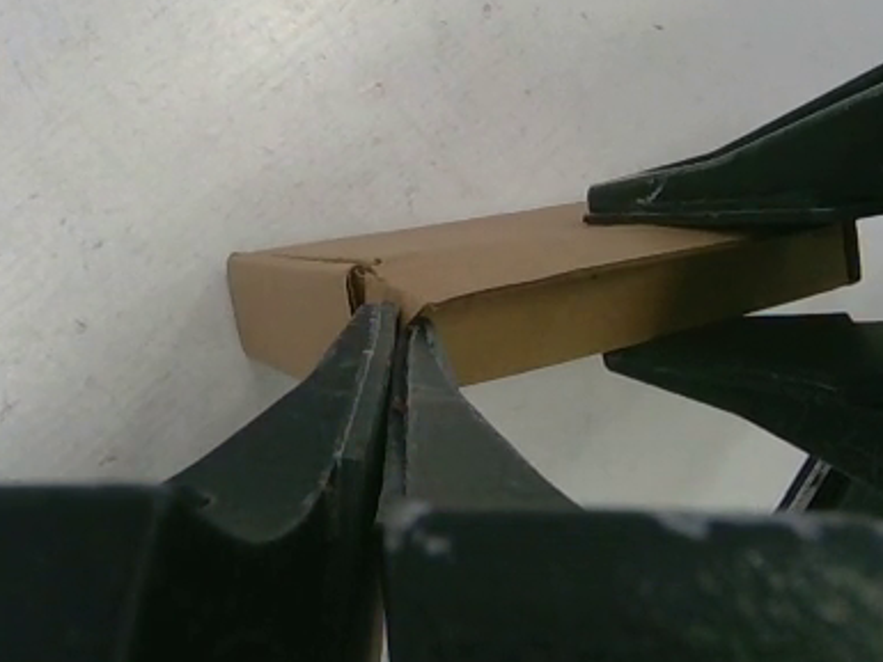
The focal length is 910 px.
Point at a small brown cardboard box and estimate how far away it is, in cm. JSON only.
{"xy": [524, 289], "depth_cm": 15.2}
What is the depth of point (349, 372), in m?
0.112
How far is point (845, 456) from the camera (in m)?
0.153
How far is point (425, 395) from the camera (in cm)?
10.4
